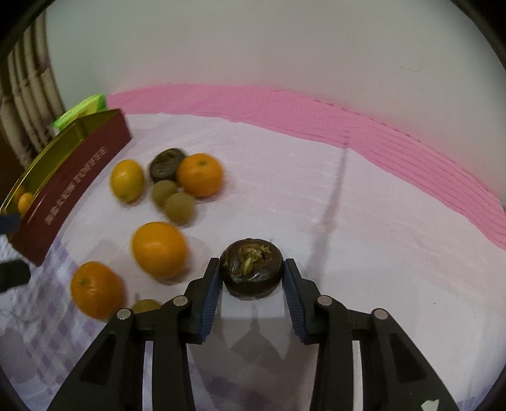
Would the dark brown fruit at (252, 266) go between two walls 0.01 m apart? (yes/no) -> no
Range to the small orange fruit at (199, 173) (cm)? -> 14.6 cm
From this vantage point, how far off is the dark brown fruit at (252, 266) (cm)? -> 10.5 cm
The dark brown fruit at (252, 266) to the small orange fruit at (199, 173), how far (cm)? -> 8.4 cm
